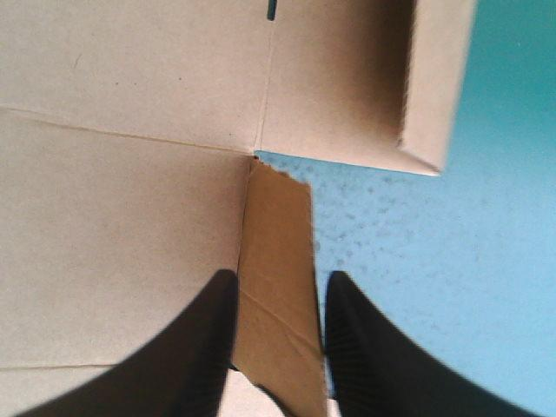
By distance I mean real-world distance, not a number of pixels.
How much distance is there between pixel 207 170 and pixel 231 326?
101 mm

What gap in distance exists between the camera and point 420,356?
0.258 feet

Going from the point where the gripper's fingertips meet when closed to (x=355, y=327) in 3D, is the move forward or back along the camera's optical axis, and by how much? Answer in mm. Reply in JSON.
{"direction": "back", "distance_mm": 34}

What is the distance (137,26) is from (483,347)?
25.7cm

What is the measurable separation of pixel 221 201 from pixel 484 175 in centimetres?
15.4

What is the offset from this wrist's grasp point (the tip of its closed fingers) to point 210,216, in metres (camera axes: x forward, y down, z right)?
(0.076, -0.019, -0.032)

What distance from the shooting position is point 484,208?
251 mm

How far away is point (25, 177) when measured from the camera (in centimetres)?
17.3

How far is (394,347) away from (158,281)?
135 mm

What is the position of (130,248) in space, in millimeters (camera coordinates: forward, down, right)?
(188, 26, -64)

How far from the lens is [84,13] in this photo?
17.4cm

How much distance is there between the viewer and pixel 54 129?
0.572 feet

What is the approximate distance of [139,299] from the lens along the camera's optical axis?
19.1cm

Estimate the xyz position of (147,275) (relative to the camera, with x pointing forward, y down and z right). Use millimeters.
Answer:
(191, 39, -58)

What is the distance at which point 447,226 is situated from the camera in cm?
24.3

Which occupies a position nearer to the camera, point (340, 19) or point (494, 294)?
point (340, 19)

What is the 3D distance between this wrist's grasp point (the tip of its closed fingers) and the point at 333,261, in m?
0.104

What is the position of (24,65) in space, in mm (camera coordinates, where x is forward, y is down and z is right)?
(169, -48, -98)

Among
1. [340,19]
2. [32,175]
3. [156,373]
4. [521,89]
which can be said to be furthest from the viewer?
[521,89]

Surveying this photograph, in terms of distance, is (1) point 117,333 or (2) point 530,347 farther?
(2) point 530,347

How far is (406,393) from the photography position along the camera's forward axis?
0.066 metres

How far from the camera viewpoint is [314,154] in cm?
21.3

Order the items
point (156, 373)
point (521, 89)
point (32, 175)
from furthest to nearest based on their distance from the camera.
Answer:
1. point (521, 89)
2. point (32, 175)
3. point (156, 373)

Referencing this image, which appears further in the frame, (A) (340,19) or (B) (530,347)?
(B) (530,347)

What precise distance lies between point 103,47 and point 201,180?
68 mm

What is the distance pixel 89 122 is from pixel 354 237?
0.451ft

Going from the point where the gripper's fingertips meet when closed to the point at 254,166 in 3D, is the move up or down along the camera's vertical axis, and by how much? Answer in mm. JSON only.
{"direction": "up", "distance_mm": 42}
